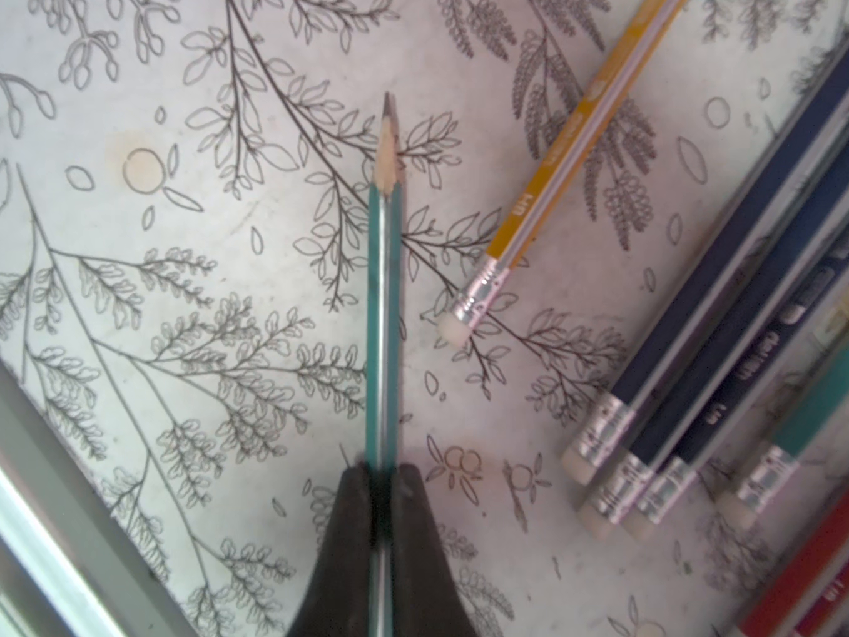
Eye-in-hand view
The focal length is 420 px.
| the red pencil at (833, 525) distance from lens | 10.2 cm. |
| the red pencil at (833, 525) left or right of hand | Right. |
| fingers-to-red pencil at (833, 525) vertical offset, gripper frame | Down 1.1 cm. |
